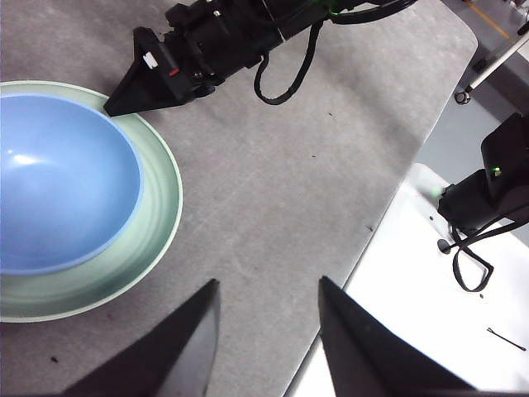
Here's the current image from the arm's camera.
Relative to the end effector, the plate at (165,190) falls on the left.
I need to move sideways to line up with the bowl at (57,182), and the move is 18 centimetres left.
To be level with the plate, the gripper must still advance 21 centimetres.
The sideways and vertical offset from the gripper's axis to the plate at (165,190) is 9 centimetres left and 4 centimetres down.
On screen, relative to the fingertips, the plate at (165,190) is higher.
